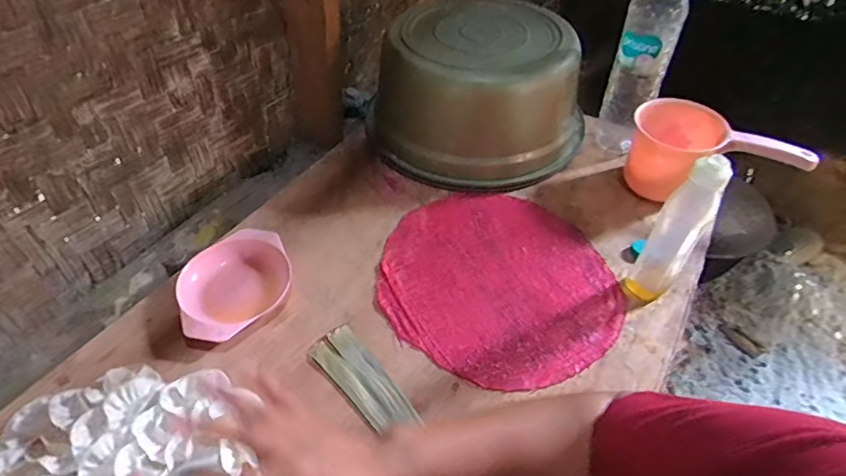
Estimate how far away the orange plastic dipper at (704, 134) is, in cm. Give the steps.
Opposite edges: (632, 191), (816, 153)
Actual size ~ 30.5 cm
Size in pixels = sqrt((816 - 632)**2 + (191 - 153)**2) = 188 px
Focal length ~ 510 px
Distance = focal length * actual size / size in pixels = 510 * 30.5 / 188 = 82.7 cm
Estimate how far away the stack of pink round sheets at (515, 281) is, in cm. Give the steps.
Opposite edges: (375, 292), (622, 293)
Actual size ~ 35.7 cm
Size in pixels = sqrt((622 - 375)**2 + (293 - 292)**2) = 247 px
Distance = focal length * actual size / size in pixels = 510 * 35.7 / 247 = 73.7 cm
